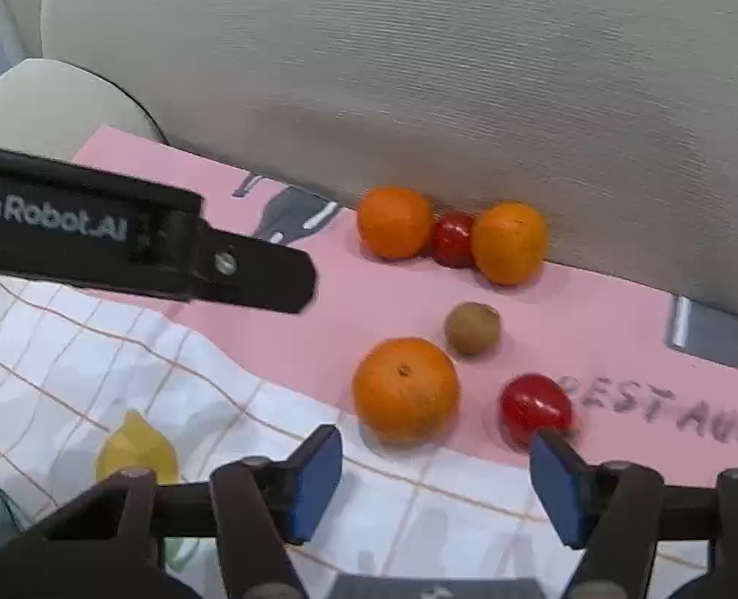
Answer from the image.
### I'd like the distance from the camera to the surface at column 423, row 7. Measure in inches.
10.9 inches

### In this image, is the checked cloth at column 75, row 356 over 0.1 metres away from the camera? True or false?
true

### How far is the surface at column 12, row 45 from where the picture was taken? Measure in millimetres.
1434 millimetres

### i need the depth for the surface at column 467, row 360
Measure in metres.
0.265 metres

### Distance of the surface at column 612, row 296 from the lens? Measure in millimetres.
278 millimetres

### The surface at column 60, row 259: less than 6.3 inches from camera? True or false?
true

